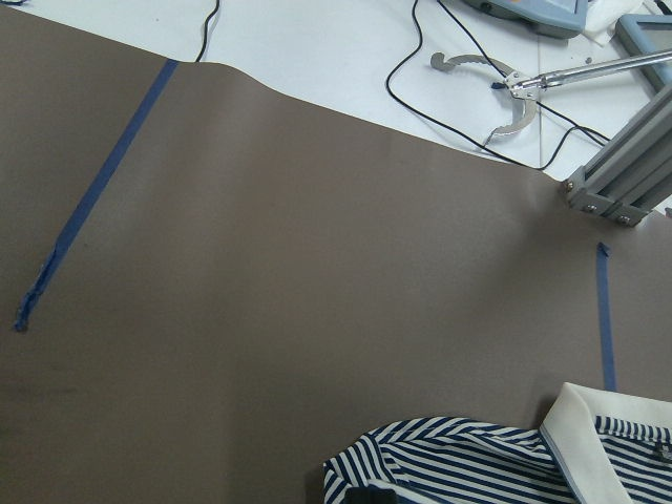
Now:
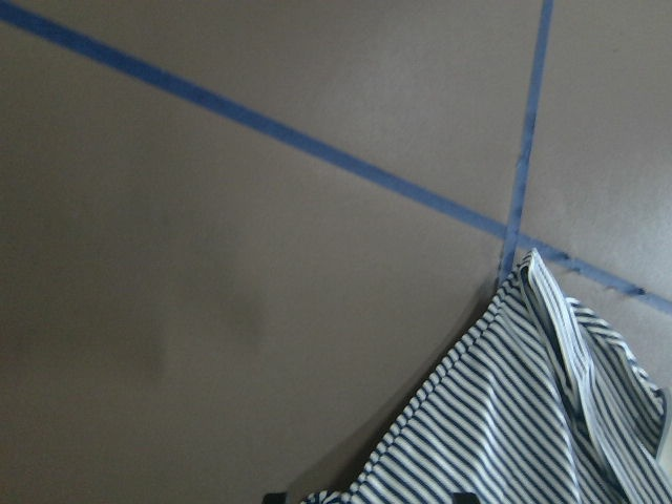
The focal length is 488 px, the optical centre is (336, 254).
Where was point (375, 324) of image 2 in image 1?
out of view
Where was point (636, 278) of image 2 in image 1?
out of view
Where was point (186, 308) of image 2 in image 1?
out of view
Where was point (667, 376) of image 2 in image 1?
out of view
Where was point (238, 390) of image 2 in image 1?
out of view
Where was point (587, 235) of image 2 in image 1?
out of view
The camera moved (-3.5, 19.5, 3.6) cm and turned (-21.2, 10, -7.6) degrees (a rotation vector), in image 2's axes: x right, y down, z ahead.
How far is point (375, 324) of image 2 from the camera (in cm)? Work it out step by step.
Same point in image 1: out of view, so can't triangulate
Depth by eye ≈ 26.5 cm
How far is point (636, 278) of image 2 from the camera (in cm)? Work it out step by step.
Same point in image 1: out of view, so can't triangulate
Depth by eye ≈ 35.5 cm
